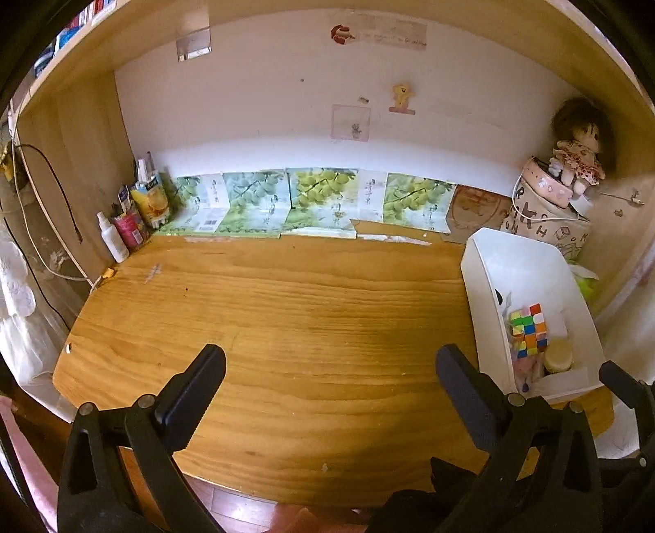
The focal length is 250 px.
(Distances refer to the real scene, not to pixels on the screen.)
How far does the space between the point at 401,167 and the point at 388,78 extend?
18.6cm

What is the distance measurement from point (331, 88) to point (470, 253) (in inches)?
15.18

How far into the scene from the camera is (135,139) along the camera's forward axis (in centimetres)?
42.3

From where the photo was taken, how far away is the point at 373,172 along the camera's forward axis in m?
0.485

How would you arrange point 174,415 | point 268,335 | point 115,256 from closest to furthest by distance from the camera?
point 174,415, point 268,335, point 115,256

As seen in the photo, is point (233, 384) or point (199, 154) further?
point (199, 154)

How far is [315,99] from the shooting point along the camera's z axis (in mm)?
383

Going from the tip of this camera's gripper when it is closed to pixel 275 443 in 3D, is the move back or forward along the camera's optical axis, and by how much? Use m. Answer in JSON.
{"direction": "forward", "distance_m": 0.117}

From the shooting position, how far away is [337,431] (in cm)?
26.1

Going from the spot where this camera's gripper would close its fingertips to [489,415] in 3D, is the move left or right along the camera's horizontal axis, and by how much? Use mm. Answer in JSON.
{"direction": "right", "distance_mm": 52}

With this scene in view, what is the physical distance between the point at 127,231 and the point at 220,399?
45.4 centimetres

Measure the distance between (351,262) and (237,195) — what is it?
12.64 inches

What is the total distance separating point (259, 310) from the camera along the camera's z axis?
38.1 centimetres

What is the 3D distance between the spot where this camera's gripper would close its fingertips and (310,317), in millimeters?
247

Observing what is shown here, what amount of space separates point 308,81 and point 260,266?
35.5 centimetres

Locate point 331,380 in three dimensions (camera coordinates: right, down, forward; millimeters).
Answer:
(5, 138, 308)

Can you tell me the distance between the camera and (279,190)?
21.08 inches

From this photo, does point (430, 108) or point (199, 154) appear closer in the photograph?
point (430, 108)

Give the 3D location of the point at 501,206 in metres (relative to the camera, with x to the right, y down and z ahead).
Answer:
(0.422, -0.165, 0.491)

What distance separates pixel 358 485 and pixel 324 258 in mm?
370

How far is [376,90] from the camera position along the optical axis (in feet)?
1.181

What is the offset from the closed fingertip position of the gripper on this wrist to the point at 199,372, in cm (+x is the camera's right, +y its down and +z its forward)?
(-4.9, 0.2, -4.9)

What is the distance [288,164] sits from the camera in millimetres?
488

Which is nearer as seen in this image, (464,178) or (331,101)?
(331,101)

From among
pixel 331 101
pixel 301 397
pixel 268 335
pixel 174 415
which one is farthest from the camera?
pixel 331 101

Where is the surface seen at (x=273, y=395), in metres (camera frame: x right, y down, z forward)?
(-0.070, 0.155, 0.291)

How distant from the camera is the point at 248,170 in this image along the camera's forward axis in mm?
502
